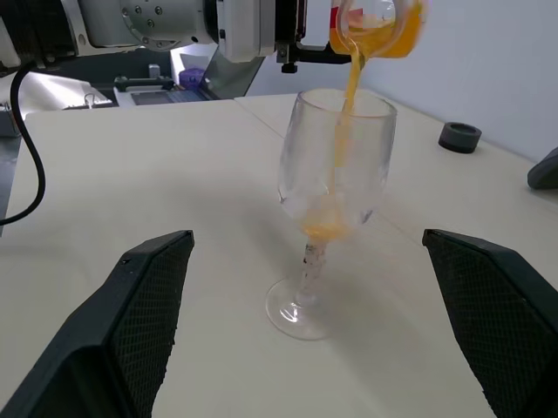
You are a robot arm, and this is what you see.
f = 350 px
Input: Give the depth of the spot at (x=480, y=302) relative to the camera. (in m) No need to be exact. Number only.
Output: 0.08
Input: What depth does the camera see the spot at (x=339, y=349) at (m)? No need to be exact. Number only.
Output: 0.25
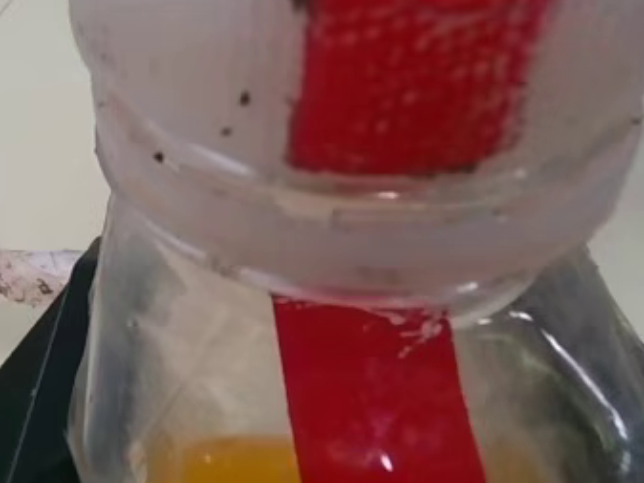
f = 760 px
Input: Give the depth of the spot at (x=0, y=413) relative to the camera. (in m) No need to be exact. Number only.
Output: 0.06
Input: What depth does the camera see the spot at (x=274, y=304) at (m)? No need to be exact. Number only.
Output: 0.06
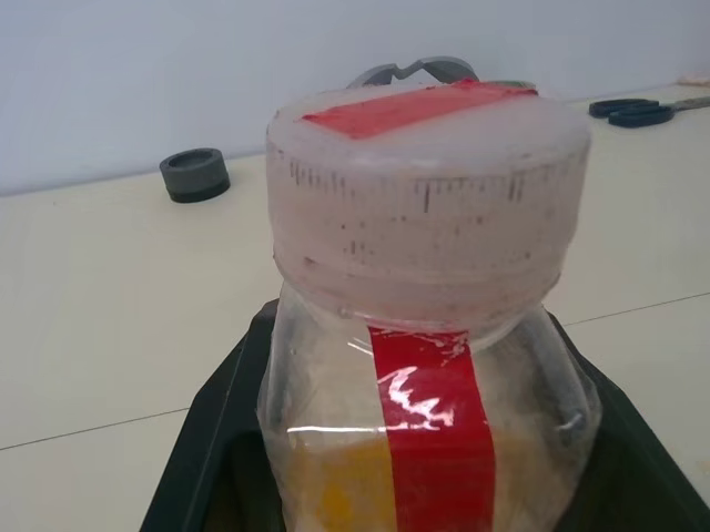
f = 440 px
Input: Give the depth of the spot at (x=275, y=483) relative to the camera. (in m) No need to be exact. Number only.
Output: 0.06
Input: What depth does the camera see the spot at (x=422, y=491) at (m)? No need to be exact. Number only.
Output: 0.06
